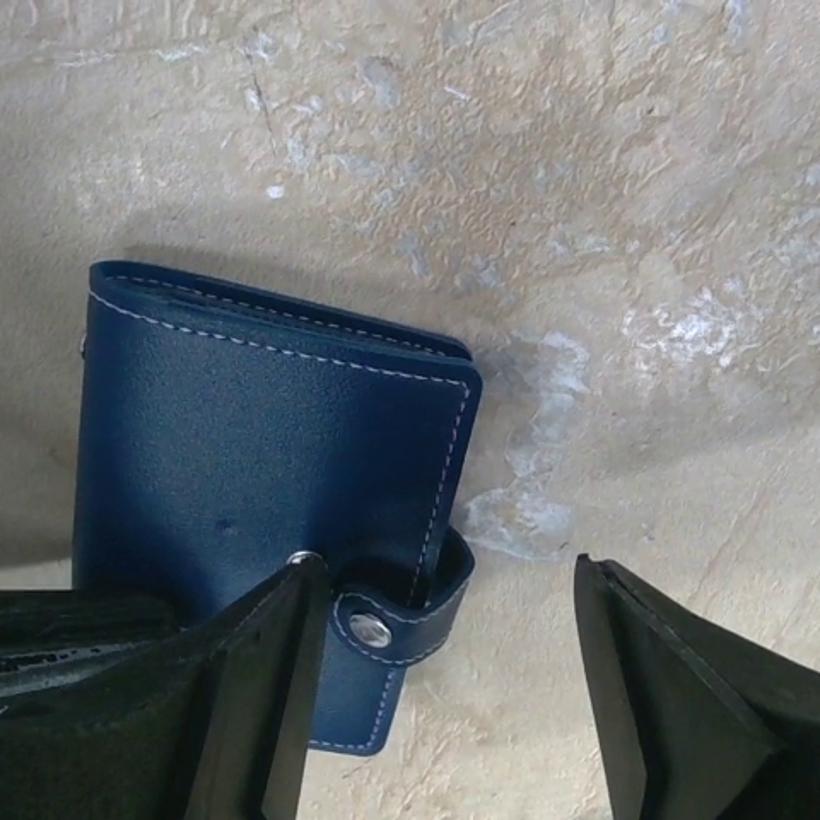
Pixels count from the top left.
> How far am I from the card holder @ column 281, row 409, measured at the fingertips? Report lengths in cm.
Around 4.4 centimetres
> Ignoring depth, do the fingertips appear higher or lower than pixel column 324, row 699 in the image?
Higher
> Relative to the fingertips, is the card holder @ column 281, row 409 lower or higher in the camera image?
Higher
